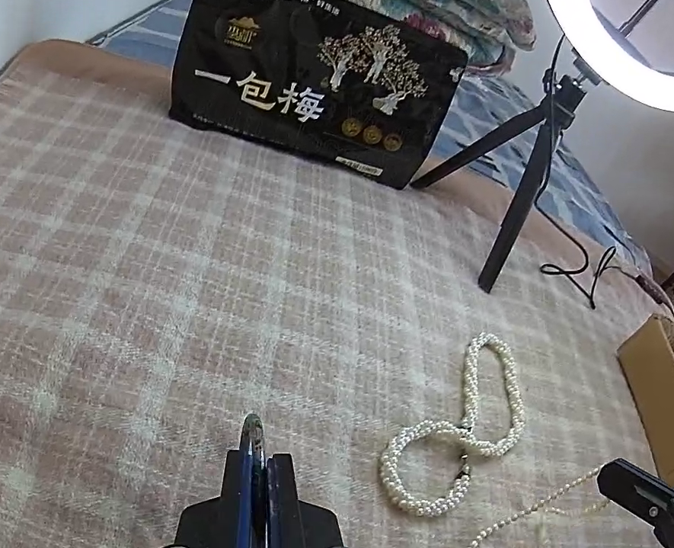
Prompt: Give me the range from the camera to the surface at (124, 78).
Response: About 39.9 cm.

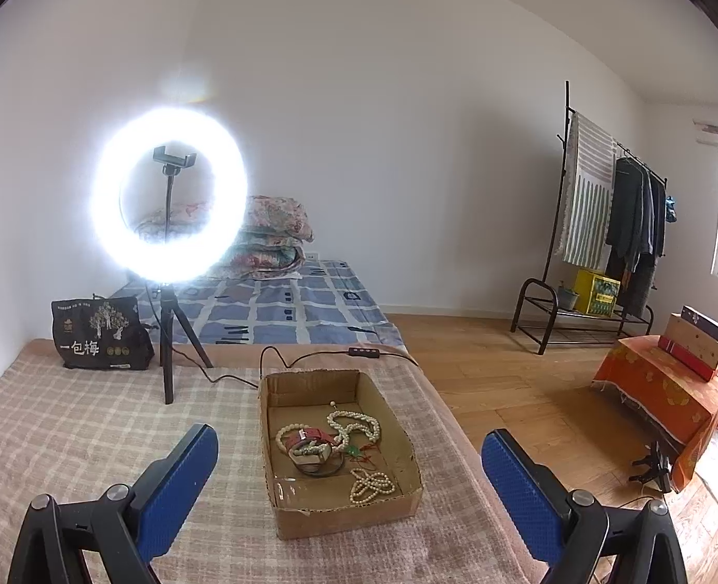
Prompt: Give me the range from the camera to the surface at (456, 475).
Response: About 36.6 cm.

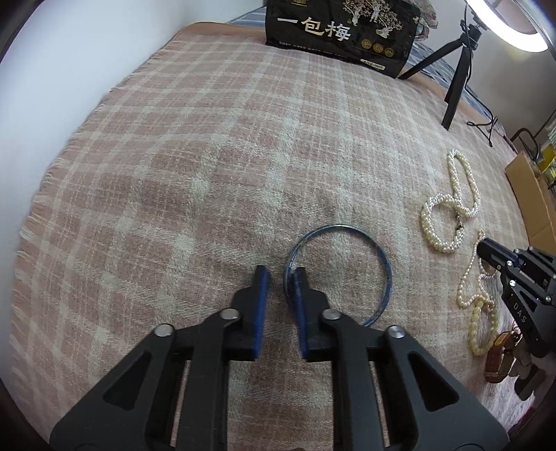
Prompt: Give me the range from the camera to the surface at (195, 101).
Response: About 17.1 cm.

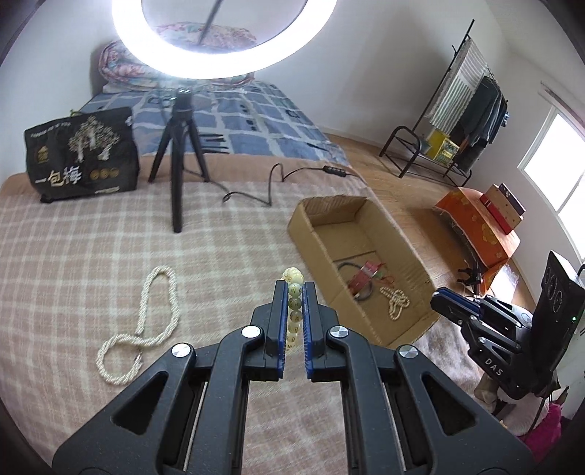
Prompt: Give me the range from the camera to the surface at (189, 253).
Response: About 28.6 cm.

